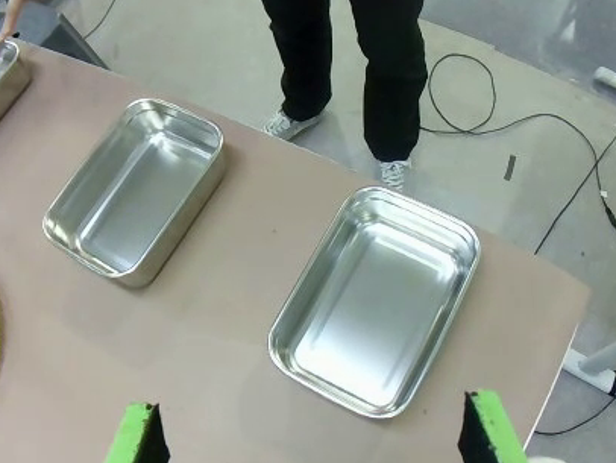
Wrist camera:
- Answer this for the image: point 531,18 closer to the camera than point 358,311?
A: Yes
B: No
- B
- Can you tell me whether point 178,73 or point 293,67 is closer to the camera?
A: point 293,67
B: point 178,73
- A
- Can you tell how far point 398,331 is from the camera?
A: 0.82 metres
B: 0.17 metres
C: 0.29 metres
D: 0.49 metres
- D
